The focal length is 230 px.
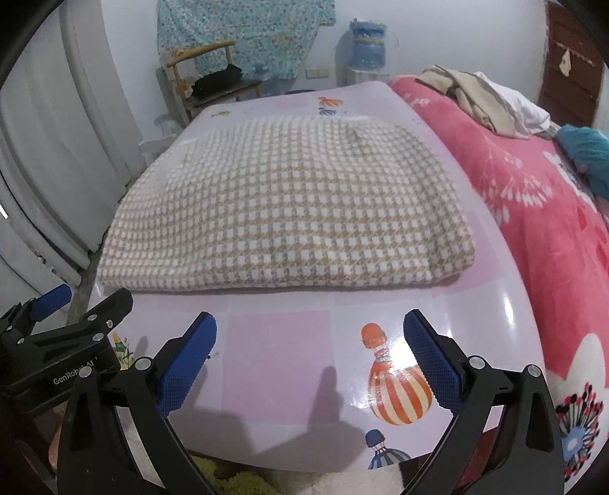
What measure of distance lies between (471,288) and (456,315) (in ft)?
0.105

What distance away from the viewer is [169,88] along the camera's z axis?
117.3cm

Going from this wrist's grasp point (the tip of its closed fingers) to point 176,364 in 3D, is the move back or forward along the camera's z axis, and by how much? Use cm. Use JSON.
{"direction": "back", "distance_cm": 6.2}

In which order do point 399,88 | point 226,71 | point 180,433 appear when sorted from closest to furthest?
point 180,433 → point 399,88 → point 226,71

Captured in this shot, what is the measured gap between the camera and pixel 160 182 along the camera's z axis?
0.859ft

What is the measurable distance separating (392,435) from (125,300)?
0.212 metres

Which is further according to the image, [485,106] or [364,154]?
[485,106]

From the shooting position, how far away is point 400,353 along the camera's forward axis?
156 millimetres

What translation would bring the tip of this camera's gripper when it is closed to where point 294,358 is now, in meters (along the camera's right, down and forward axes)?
(-0.013, 0.042, 0.032)

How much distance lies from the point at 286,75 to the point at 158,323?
68.03 inches

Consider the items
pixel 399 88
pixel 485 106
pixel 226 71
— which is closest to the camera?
pixel 485 106

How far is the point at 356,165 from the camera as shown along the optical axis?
22.6 centimetres

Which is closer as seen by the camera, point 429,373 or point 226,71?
point 429,373

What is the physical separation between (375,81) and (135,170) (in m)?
1.529

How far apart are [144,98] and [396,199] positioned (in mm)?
1778

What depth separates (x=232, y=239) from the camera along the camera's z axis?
0.626 ft

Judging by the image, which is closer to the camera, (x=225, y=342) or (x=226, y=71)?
(x=225, y=342)

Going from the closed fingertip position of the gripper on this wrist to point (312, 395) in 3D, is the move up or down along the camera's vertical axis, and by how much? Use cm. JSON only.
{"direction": "down", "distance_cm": 6.6}

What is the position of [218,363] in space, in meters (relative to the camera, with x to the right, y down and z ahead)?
(-0.074, 0.088, 0.162)

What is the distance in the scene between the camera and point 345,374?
0.499 feet

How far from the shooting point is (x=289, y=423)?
13.3 cm

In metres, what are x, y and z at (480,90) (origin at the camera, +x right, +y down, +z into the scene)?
(0.378, -0.361, 0.323)

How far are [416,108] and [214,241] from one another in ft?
1.516

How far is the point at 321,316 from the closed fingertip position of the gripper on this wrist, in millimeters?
52

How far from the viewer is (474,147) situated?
27.8 centimetres

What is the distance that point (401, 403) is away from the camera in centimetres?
13.4

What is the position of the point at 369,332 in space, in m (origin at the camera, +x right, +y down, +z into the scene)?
(0.044, 0.061, 0.168)
